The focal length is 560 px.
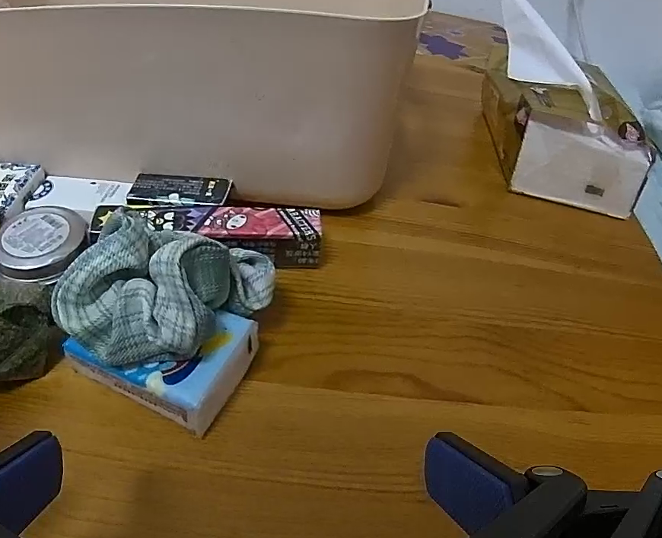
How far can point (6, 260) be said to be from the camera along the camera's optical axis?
0.775 feet

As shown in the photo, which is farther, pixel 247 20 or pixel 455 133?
pixel 455 133

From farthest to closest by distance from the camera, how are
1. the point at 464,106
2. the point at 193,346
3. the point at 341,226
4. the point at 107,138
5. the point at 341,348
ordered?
the point at 464,106
the point at 341,226
the point at 107,138
the point at 341,348
the point at 193,346

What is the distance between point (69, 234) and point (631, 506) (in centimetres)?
25.6

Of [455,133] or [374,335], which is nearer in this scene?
[374,335]

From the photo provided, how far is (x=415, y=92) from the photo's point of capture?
47.6 centimetres

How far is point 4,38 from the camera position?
23.5cm

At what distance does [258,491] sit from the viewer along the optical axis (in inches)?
7.62

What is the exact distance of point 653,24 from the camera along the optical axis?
0.691 m

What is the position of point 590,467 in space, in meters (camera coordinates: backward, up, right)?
(-0.218, -0.082, 0.115)

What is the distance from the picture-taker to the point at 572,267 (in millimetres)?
319

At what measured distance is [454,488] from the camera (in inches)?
4.59

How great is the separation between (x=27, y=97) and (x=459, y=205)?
0.259 metres

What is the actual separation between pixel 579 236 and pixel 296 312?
0.201m

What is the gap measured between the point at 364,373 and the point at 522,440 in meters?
0.075

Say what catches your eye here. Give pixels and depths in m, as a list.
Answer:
- blue tissue pack [181,380]: 0.199 m

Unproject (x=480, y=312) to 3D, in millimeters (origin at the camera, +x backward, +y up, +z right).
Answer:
(-280, -21, 76)

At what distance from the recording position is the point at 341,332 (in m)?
0.257
